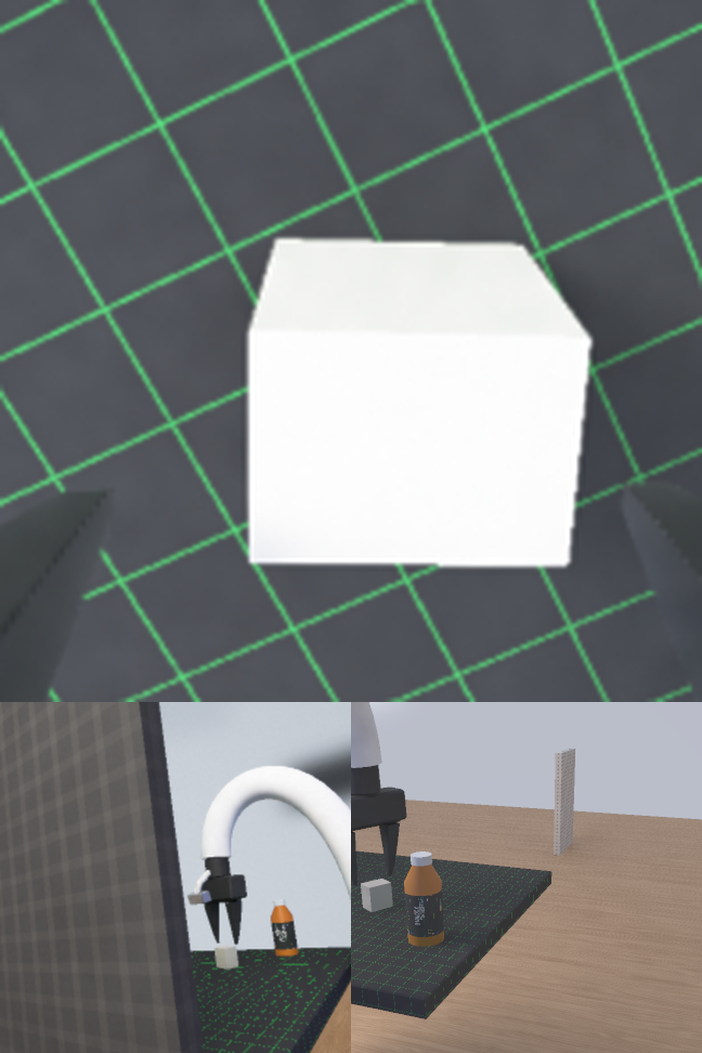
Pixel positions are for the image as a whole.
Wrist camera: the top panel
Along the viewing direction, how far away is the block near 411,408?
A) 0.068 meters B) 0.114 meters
B)
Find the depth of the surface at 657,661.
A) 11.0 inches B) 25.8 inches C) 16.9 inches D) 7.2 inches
D)
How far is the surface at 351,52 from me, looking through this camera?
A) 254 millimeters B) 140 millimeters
B)
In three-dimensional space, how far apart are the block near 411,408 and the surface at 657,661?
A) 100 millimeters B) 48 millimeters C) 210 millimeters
A)
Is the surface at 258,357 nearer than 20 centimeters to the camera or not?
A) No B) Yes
B)
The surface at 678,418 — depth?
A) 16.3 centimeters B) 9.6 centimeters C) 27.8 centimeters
A)
